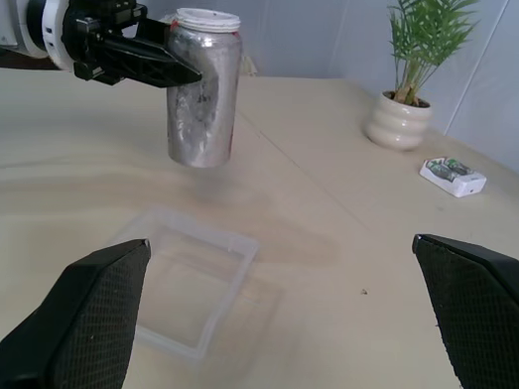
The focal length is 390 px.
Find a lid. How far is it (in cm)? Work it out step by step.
Position in the image: (194, 19)
Edges: (177, 17), (240, 24)
Span in pixels = sqrt((240 - 177)^2 + (24 - 17)^2) = 63 px
Physical span ≈ 4.6 cm
Distance = focal length * physical span / span in pixels = 390 * 4.6 / 63 = 28.5 cm
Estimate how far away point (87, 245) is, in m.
0.339
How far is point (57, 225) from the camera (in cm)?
35.3
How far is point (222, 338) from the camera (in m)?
0.283
